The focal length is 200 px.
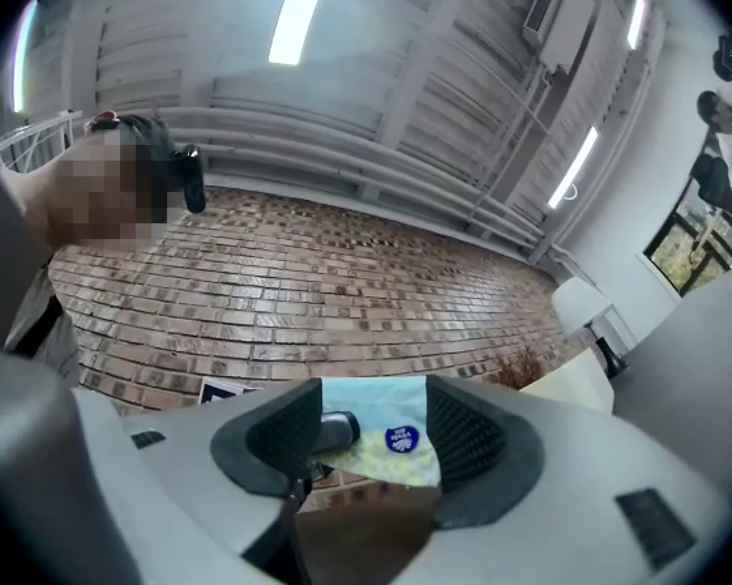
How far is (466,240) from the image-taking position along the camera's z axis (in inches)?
75.88

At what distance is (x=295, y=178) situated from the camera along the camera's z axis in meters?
1.466

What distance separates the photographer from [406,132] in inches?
59.12

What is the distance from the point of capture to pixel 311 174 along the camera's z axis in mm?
1474

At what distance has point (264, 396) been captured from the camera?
0.223ft

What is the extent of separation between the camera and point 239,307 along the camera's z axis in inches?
22.46

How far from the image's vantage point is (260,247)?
0.801 metres

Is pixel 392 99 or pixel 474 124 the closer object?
pixel 392 99

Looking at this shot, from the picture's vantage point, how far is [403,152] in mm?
1640

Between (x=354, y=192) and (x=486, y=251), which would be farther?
(x=486, y=251)

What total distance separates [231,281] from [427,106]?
206.1cm

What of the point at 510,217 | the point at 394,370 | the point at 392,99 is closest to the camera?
the point at 394,370

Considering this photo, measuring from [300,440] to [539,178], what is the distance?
346.6 centimetres

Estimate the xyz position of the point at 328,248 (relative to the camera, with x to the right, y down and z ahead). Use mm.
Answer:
(-190, -218, 960)

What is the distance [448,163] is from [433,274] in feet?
4.889

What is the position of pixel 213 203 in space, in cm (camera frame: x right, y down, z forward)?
(-88.8, -50.7, 91.6)

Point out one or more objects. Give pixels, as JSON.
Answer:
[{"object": "pack", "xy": [393, 438]}]

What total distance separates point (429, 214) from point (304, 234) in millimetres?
1566
